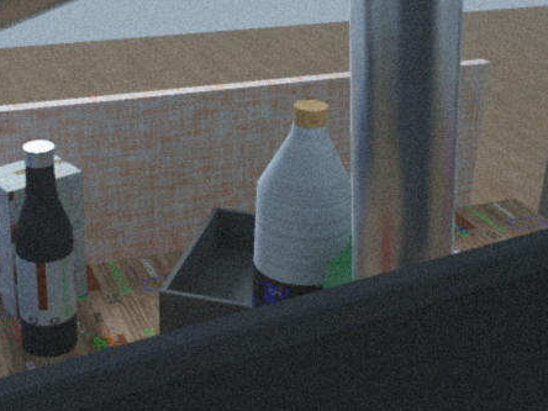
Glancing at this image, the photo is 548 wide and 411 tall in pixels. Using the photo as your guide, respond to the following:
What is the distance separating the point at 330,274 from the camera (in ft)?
2.679

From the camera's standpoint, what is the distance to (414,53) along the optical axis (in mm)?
647

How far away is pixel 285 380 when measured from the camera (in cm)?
23.7

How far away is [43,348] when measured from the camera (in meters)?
0.981

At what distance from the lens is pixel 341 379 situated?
0.248 metres

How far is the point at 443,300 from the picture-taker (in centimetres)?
25.7

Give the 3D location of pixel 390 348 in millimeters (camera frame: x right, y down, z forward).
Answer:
(31, 38, 253)

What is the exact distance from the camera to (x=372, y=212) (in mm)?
715

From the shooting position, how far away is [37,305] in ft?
3.142

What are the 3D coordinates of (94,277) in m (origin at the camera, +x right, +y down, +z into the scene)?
(-0.221, 0.089, 1.142)

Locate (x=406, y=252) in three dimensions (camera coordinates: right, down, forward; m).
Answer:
(0.100, 0.035, 0.718)

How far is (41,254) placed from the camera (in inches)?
36.69
